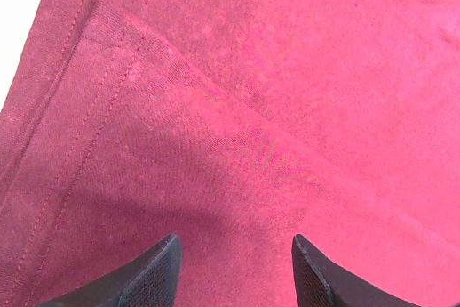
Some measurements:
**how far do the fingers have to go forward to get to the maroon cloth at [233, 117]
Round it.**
2 inches.

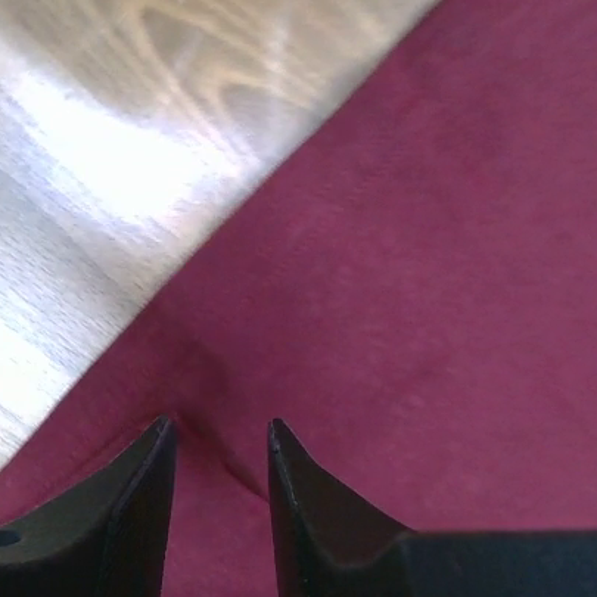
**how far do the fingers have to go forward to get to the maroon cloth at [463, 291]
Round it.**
2 inches.

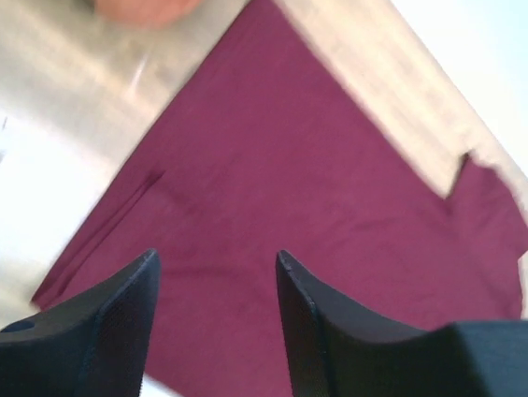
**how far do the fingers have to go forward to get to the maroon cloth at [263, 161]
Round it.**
7 inches.

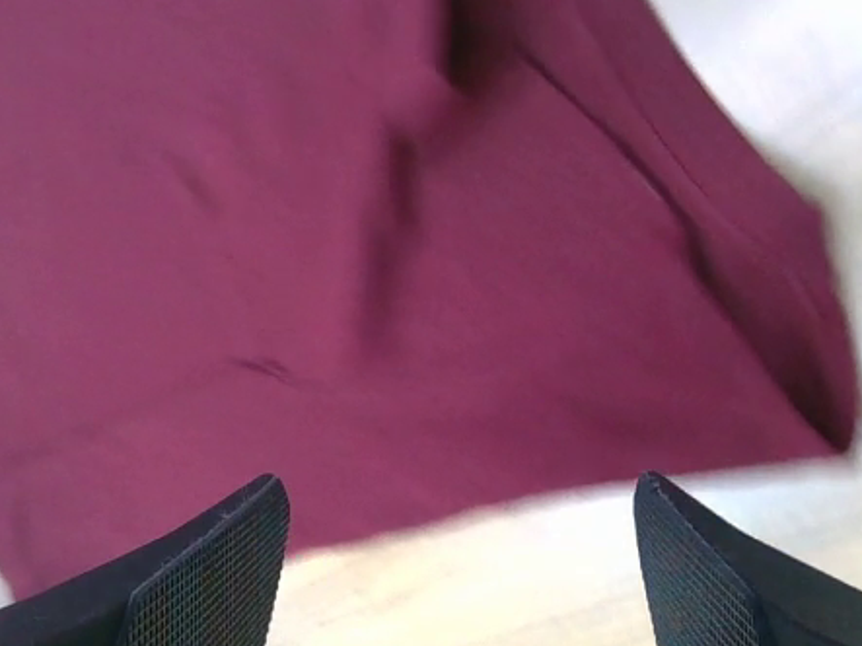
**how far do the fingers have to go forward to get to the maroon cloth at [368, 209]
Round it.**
6 inches.

